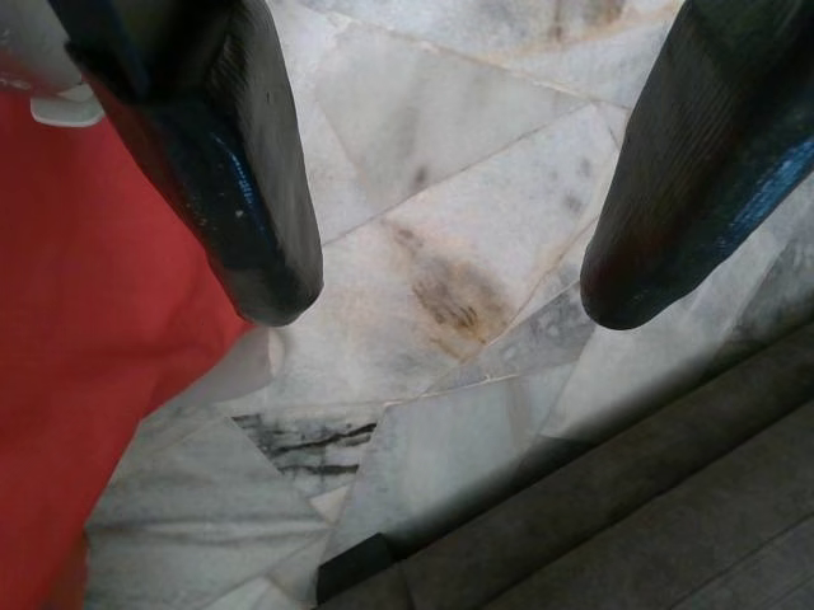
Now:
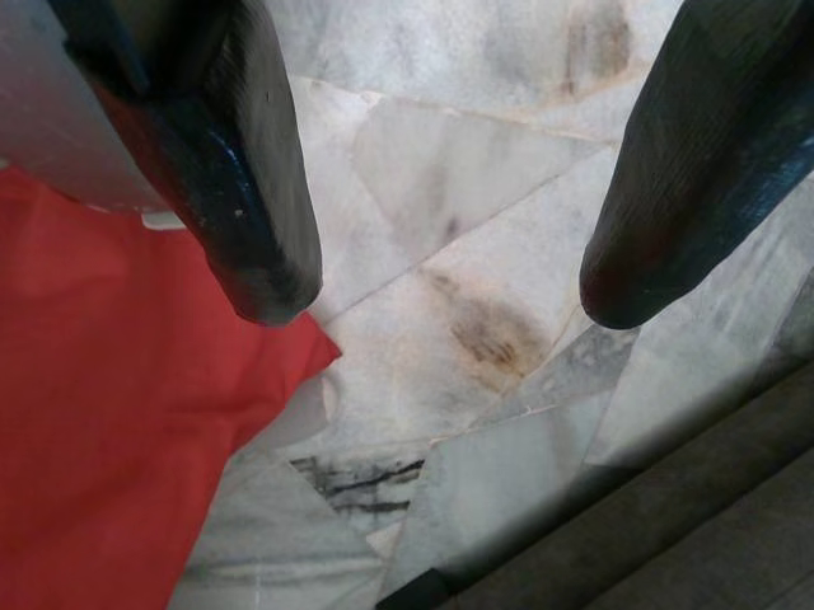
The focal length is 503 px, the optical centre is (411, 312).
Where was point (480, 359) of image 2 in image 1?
[440, 321]
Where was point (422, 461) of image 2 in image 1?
[374, 425]
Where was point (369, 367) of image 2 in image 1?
[322, 323]
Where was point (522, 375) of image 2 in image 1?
[483, 341]
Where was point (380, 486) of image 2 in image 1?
[329, 448]
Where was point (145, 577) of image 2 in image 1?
[29, 537]
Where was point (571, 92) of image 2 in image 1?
[559, 38]
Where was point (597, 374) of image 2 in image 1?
[560, 345]
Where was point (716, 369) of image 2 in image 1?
[679, 348]
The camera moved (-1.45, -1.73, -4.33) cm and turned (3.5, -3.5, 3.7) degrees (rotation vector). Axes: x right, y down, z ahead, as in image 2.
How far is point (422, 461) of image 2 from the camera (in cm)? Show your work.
Same point in image 1: (374, 425)
Lens distortion: small
Without the rotation = (374, 425) rotated by (-3.5, 3.5, -3.7) degrees = (413, 459)
Disparity in x = 413 - 422 = -9 px, too small to triangulate
Depth ≈ 79.1 cm
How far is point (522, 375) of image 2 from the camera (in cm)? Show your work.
Same point in image 1: (483, 341)
Lens distortion: small
Without the rotation = (483, 341) rotated by (-3.5, 3.5, -3.7) degrees = (518, 367)
Disparity in y = 367 - 375 = -8 px, too small to triangulate
Depth ≈ 78.1 cm
